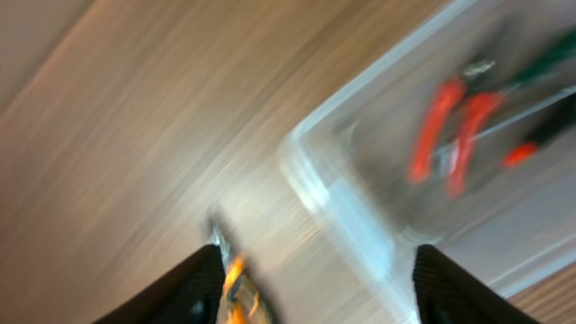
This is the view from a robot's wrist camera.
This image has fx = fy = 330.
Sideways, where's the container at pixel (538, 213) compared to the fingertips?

Best guess: 20.1 centimetres right.

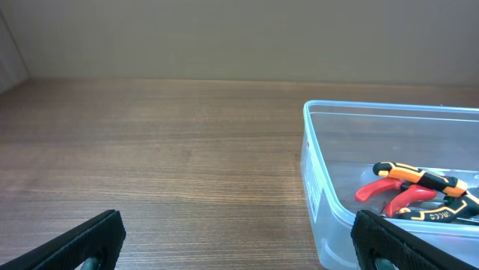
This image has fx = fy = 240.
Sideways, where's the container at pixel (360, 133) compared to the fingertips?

Best guess: 16.3 centimetres right.

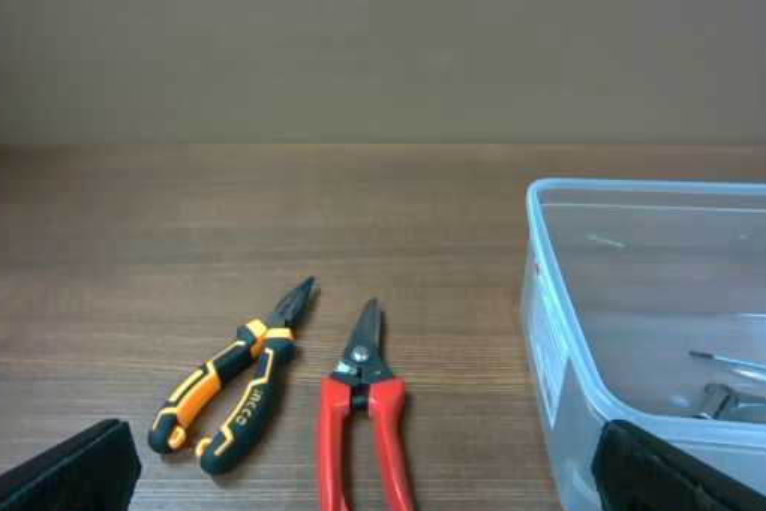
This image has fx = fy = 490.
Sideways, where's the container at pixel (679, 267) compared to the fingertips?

Best guess: 20.7 centimetres right.

